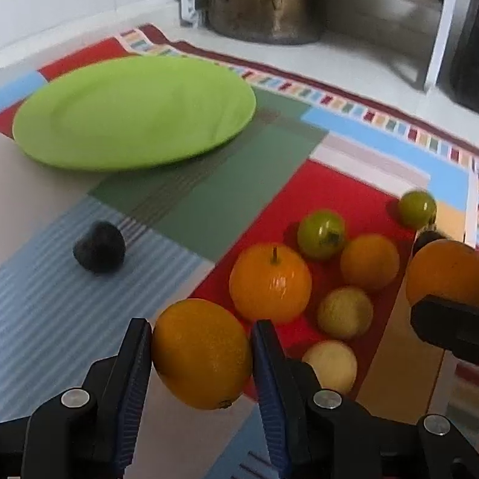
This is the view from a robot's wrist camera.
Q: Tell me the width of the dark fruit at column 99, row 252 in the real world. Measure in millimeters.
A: The real width of the dark fruit at column 99, row 252 is roughly 26mm.
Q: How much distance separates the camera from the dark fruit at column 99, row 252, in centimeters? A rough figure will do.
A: Seen from the camera, the dark fruit at column 99, row 252 lies at a depth of 19cm.
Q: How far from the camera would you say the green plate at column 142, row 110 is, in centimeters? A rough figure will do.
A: The distance between the lens and the green plate at column 142, row 110 is 33cm.
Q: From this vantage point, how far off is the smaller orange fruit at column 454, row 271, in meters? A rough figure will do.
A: The z-distance from the camera to the smaller orange fruit at column 454, row 271 is 0.12m.
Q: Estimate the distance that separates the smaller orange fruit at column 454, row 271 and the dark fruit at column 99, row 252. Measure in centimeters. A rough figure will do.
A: The vector from the smaller orange fruit at column 454, row 271 to the dark fruit at column 99, row 252 has a length of 17cm.
